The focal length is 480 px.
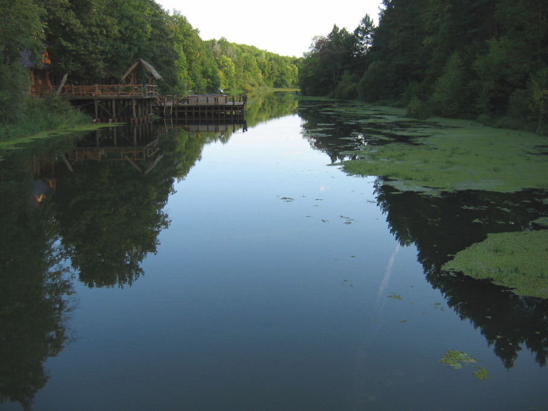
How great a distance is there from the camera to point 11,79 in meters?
21.3

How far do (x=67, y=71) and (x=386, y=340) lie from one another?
30663mm

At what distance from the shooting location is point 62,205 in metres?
11.1

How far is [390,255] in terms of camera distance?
799 cm

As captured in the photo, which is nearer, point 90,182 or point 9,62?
point 90,182

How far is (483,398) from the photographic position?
433cm

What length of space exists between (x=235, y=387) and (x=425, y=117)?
33.8 metres

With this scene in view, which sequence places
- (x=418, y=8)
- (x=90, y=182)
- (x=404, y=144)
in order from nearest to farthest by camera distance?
(x=90, y=182)
(x=404, y=144)
(x=418, y=8)

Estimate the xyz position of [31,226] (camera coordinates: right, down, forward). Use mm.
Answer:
(-4832, 426, 9492)

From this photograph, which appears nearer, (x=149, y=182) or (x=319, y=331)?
(x=319, y=331)

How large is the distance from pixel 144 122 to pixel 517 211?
29.3 meters

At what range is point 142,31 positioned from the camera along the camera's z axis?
120 feet

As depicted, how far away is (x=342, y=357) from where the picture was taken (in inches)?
196

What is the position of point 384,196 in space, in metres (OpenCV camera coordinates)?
(2.76, -0.23, 11.87)

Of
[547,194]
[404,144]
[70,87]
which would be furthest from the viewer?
[70,87]

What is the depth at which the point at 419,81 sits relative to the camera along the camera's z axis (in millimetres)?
50031

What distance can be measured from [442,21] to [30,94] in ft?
104

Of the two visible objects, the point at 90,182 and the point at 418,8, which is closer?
the point at 90,182

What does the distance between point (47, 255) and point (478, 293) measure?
6745mm

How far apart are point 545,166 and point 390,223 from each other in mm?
8000

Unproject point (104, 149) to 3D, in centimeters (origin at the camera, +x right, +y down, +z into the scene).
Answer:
(-723, -240, 2036)

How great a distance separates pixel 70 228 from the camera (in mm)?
9398

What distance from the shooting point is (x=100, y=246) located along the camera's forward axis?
8.43 meters
